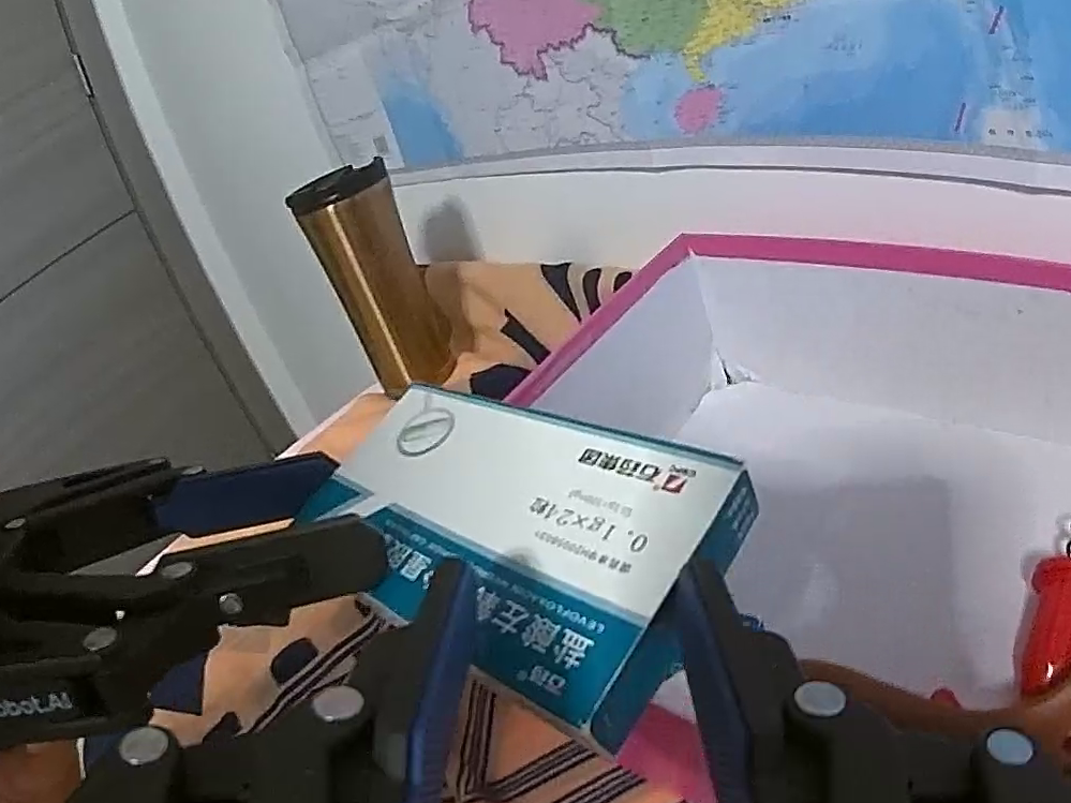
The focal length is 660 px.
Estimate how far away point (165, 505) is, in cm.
16.9
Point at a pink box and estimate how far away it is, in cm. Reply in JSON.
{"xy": [921, 413], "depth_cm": 32.7}
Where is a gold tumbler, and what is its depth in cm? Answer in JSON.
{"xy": [350, 220], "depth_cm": 46.4}
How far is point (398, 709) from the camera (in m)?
0.076
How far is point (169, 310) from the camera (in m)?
1.230
